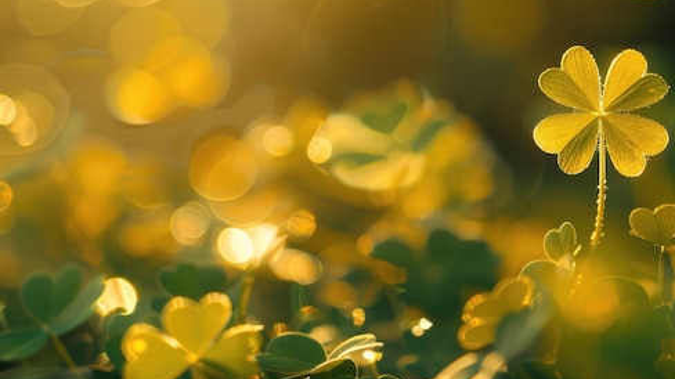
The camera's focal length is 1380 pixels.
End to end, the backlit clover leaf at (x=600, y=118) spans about four centimetres.
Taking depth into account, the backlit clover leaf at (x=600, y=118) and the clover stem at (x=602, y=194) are two centimetres apart.
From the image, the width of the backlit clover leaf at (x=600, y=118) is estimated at two centimetres.
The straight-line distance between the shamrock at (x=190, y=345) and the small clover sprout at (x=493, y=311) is six centimetres.
